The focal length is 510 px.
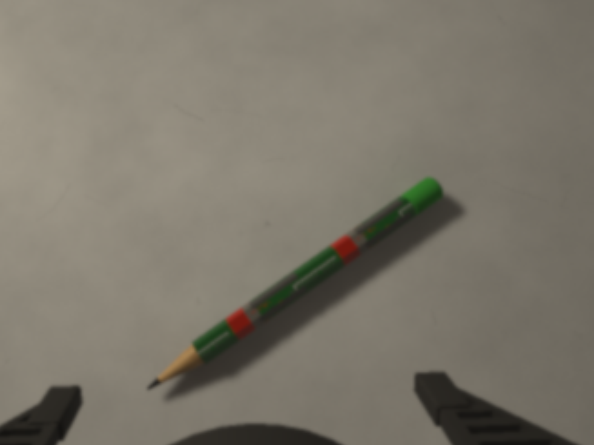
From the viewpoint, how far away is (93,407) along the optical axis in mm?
202

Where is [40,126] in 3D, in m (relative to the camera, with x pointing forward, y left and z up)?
(0.238, 0.124, 0.046)

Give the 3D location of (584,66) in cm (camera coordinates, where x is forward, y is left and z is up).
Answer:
(24.4, -12.5, 6.8)

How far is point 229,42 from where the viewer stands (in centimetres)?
24.9

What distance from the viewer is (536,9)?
0.827ft

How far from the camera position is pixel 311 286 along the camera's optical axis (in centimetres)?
20.9

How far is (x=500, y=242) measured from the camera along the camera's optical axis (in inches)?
8.72

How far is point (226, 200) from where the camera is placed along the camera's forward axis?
227 millimetres

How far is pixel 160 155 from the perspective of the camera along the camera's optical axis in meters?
0.233

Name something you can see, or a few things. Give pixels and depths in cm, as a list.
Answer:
- pencil (304, 278): 20.7 cm

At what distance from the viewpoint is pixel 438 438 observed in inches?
7.87
